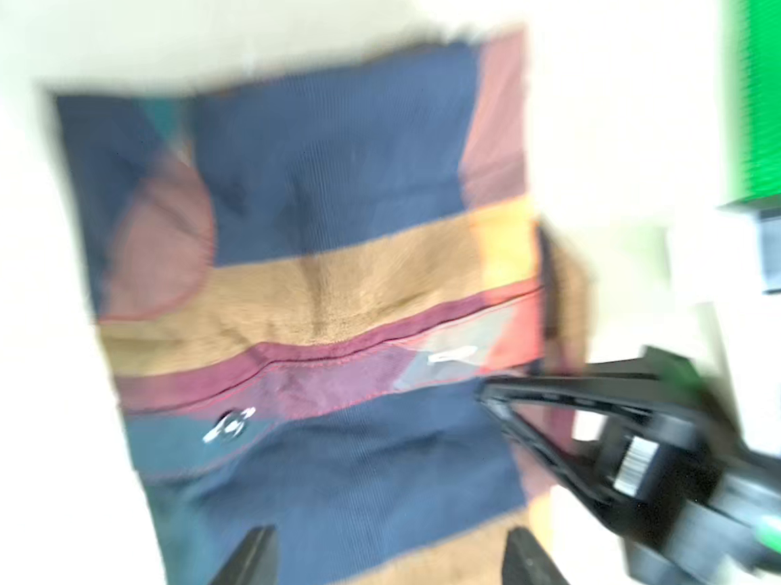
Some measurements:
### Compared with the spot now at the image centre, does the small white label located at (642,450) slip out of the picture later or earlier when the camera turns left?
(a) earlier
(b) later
a

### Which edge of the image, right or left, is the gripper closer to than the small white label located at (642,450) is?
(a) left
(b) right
a

